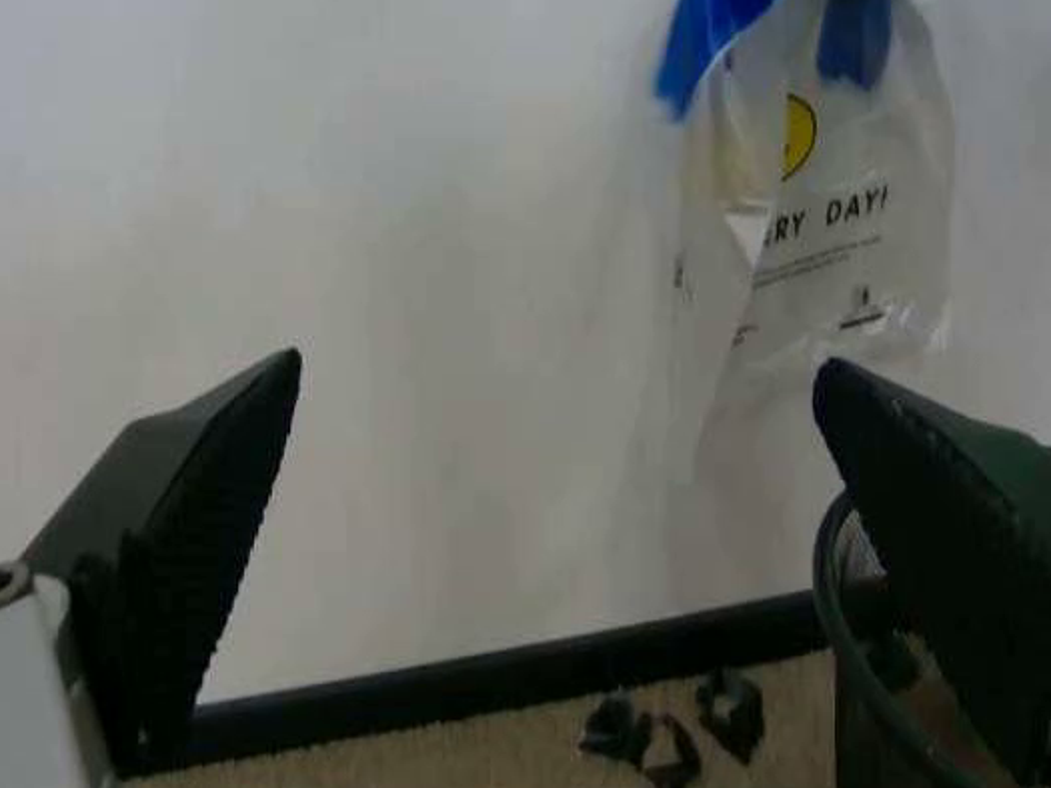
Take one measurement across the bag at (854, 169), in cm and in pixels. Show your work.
Real span: about 21.4 cm
Endpoints: (685, 176), (951, 165)
Apparent span = sqrt((951 - 685)^2 + (176 - 165)^2) = 266 px
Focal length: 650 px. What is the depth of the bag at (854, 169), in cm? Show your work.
Distance = focal length * real span / apparent span = 650 * 21.4 / 266 = 52.3 cm
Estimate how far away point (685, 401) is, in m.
0.553
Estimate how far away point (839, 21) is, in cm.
47.5
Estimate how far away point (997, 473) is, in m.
0.086
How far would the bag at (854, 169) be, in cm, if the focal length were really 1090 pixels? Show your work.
Distance = focal length * real span / apparent span = 1090 * 21.4 / 266 = 87.7 cm
